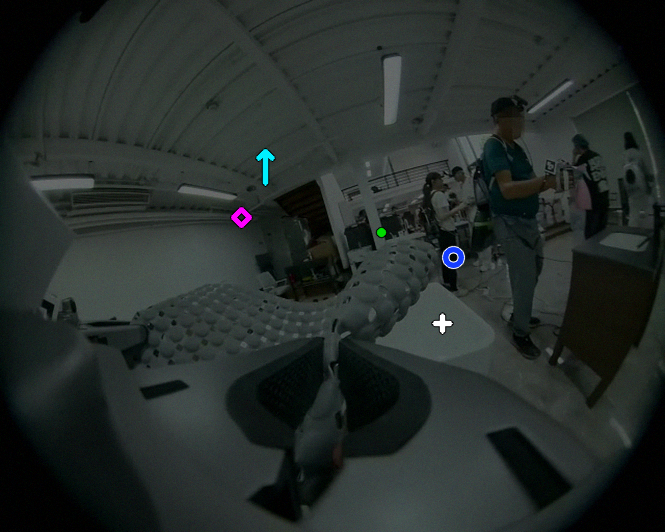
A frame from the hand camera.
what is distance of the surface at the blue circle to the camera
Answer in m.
1.63

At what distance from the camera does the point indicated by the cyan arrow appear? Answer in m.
2.17

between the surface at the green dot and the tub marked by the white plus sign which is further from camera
surface at the green dot

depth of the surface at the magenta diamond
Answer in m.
3.84

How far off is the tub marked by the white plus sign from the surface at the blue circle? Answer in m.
1.39

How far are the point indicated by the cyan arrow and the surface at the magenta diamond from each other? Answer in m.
2.26

